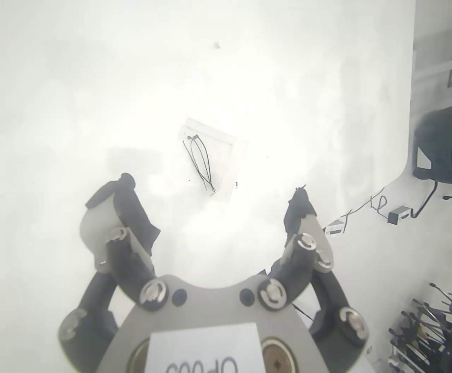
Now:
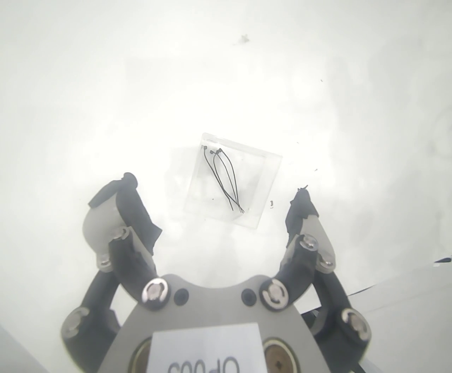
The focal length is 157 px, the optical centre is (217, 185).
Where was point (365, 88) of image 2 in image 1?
[296, 100]
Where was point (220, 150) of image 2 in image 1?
[196, 136]
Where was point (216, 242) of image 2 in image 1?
[192, 220]
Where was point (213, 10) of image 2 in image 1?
[191, 14]
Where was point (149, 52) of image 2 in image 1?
[129, 35]
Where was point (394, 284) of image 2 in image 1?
hidden
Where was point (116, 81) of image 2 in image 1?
[89, 55]
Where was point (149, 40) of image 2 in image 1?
[129, 23]
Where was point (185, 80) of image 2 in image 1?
[165, 69]
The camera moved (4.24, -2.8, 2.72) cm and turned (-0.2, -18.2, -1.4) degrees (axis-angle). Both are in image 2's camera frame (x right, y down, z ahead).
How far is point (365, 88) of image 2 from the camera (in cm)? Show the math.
Same point in image 1: (296, 100)
Lens distortion: small
Without the rotation = (296, 100) rotated by (0.2, 18.2, 1.4) degrees = (377, 80)
Shift in x = 377 - 365 = 12 px
Pixels from centre = 377 - 217 = 160 px
Depth = (focal length · move right - pixels from centre · move ahead) / shift = (157 · 4.24 - 160 · 2.72) / 12 = (665.68 - 435.2) / 12 = 230.48 / 12 = 19.2 cm
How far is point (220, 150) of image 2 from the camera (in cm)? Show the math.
Same point in image 1: (196, 136)
Lens distortion: small
Without the rotation = (196, 136) rotated by (0.2, 18.2, 1.4) degrees = (248, 135)
Shift in x = 248 - 220 = 28 px
Pixels from centre = 248 - 217 = 31 px
Depth = (focal length · move right - pixels from centre · move ahead) / shift = (157 · 4.24 - 31 · 2.72) / 28 = (665.68 - 84.32) / 28 = 581.36 / 28 = 20.8 cm
